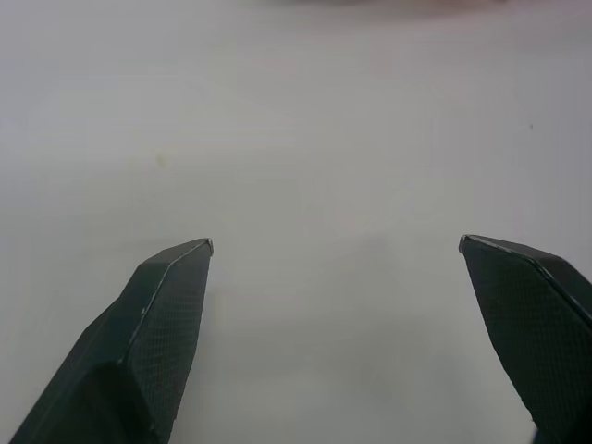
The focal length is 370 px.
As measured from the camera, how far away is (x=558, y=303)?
64 mm

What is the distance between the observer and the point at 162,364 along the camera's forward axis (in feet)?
0.217

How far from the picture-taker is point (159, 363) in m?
0.065

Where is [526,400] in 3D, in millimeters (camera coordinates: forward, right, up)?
(73, 47, -36)

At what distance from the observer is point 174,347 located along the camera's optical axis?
2.84 inches

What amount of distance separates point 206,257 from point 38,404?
0.051 m

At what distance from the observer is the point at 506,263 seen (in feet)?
0.260

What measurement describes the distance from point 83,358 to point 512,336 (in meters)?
0.083

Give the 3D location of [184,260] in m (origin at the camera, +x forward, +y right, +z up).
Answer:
(0.081, -0.024, -0.008)

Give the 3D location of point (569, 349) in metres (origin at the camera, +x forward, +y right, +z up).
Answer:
(0.061, 0.047, -0.021)

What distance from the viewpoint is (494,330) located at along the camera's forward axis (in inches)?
3.35

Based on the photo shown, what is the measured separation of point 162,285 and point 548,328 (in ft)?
0.236

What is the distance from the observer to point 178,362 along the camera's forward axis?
0.243ft

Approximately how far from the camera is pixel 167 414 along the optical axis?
67 mm

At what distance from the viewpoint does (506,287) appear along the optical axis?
0.079m
